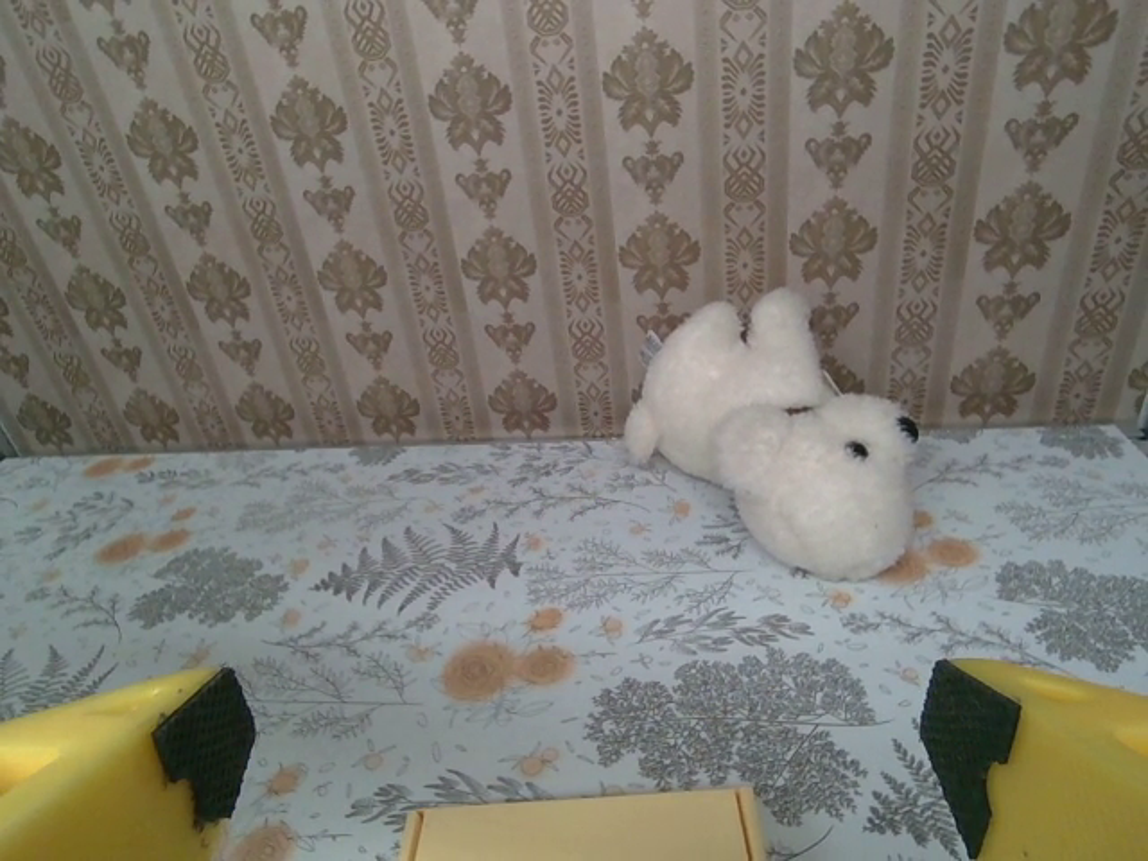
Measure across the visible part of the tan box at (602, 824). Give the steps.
Real size ~ 15.2 cm
Edge pixels: (408, 824), (759, 824)
Apparent size = 759 - 408 = 351 px
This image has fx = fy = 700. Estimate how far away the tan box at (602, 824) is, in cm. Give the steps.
Depth = focal length * real size / apparent size = 700 * 15.2 / 351 = 30.3 cm
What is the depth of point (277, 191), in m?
0.616
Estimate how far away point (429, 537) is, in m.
0.555
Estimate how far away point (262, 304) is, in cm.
67.5
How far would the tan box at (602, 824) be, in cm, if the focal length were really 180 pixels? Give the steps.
Depth = focal length * real size / apparent size = 180 * 15.2 / 351 = 7.8 cm
